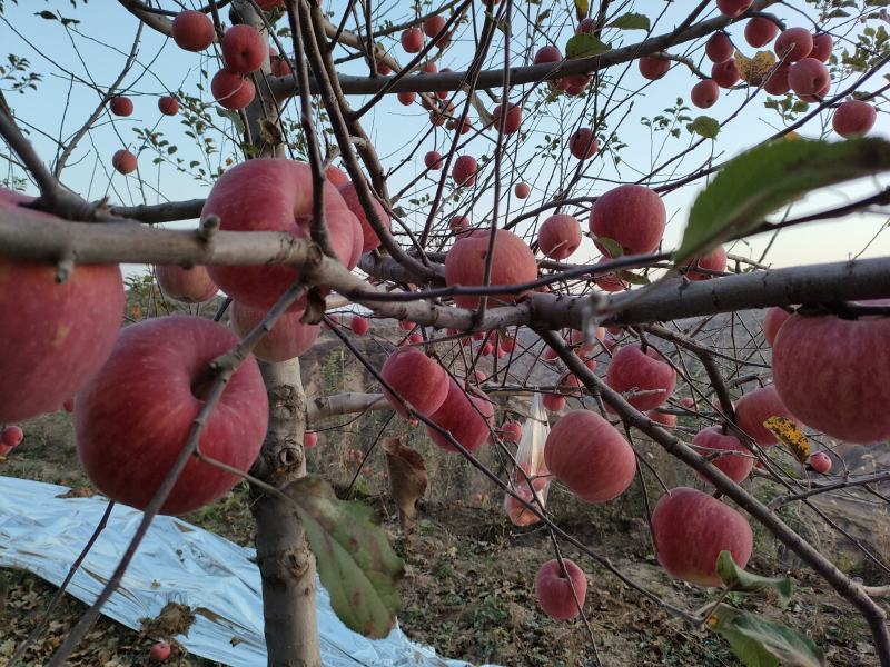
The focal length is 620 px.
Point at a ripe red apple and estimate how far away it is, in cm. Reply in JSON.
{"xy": [166, 414], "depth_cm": 26.0}
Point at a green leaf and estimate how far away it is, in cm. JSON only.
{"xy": [349, 557], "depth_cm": 24.5}
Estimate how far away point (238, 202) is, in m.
0.290
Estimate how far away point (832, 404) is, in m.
0.332
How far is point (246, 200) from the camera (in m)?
0.290
